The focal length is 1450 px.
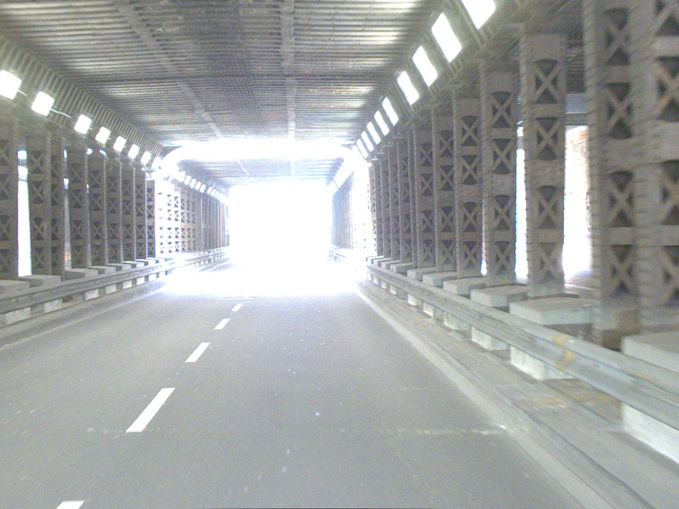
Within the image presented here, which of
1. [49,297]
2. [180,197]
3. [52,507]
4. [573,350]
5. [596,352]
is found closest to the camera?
[52,507]

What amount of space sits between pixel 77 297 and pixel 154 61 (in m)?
4.88

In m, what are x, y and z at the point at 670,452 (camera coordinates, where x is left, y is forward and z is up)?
(-1.95, 8.61, -1.16)

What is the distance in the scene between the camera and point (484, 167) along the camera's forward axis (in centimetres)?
2221

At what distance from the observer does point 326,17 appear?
21.7m

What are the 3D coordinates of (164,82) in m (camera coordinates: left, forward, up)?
(3.69, 30.53, 3.59)

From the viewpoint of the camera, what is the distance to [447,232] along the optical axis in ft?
95.7

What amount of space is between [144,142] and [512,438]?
106ft

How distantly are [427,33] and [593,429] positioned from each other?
1413 cm

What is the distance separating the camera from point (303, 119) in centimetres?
4137

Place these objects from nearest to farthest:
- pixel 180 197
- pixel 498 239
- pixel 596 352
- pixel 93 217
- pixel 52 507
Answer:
pixel 52 507 < pixel 596 352 < pixel 498 239 < pixel 93 217 < pixel 180 197

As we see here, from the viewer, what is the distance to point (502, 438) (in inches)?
433

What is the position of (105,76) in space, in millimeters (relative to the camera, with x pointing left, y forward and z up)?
(4679, 29054, 3542)

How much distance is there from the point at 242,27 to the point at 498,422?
40.2ft

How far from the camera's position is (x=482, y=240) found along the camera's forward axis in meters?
22.3

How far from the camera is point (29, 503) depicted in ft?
27.3

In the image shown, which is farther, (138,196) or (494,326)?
(138,196)

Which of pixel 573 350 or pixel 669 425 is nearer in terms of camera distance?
pixel 669 425

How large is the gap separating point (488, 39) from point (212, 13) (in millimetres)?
4392

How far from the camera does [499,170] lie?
739 inches

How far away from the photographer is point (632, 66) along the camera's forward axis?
39.5 ft

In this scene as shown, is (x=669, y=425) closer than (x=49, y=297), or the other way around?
(x=669, y=425)

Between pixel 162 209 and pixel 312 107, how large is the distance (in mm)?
15508
